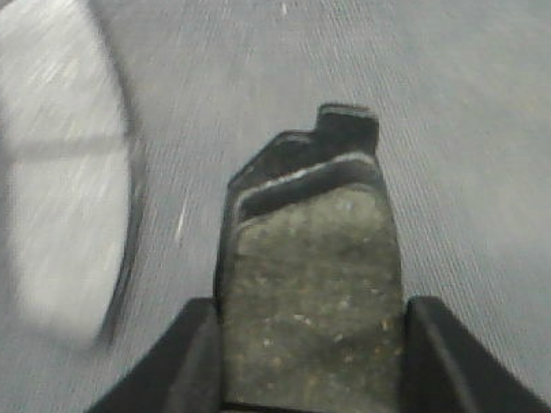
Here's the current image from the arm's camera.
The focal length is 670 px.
1. Let me know how far beyond the spot at <276, 205> the spot at <85, 225> sits along the viewing direction. Round it.
3 in
2. What depth would a depth sensor at the camera report for the spot at <508, 352>? Round it.
9 in
3. Would you say the spot at <287, 365> sits under 2.7 in away from the camera?
No
4. is the spot at <523, 156> closer than 3 in to the camera
No
5. Out of the spot at <283, 311> and the spot at <34, 349>, which is closer in?
The spot at <283, 311>
